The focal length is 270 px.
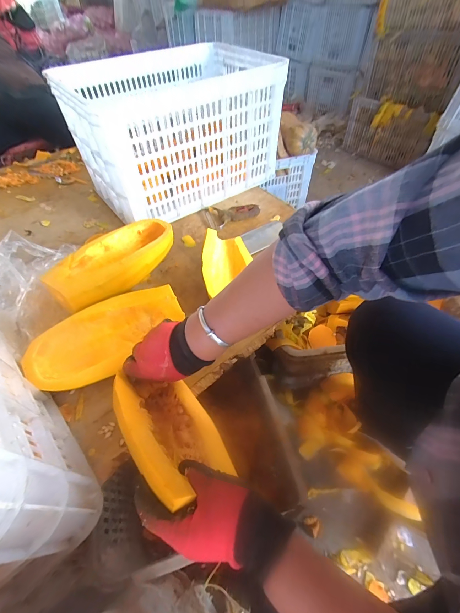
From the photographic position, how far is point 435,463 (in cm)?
24.0

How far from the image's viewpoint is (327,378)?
73.5 cm

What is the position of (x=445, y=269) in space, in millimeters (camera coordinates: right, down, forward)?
(152, -26, 193)

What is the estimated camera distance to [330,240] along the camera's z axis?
0.246m

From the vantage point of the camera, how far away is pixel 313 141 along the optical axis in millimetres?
1157

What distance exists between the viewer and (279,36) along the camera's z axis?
6.846 feet

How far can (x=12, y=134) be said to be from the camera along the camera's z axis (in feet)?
4.153

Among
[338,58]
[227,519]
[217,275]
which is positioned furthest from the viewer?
[338,58]

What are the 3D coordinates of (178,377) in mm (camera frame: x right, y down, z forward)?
(-76, 104, 400)

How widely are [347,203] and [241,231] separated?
0.547 metres

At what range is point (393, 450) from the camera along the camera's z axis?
2.115ft

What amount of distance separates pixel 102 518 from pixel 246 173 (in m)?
0.894

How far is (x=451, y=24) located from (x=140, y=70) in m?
1.426

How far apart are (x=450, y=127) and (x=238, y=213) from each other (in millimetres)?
1227

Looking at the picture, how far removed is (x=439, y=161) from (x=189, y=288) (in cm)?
51.5

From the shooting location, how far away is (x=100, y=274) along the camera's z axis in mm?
521

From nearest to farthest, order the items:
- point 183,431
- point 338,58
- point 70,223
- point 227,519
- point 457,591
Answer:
point 457,591
point 227,519
point 183,431
point 70,223
point 338,58

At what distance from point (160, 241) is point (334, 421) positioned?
2.119 ft

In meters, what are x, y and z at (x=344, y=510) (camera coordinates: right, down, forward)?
(0.274, 0.488, 0.640)

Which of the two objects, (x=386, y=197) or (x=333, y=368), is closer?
(x=386, y=197)

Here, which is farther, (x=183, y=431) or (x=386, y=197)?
(x=183, y=431)

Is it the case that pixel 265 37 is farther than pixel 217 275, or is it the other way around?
pixel 265 37

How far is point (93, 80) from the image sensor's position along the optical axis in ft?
2.489
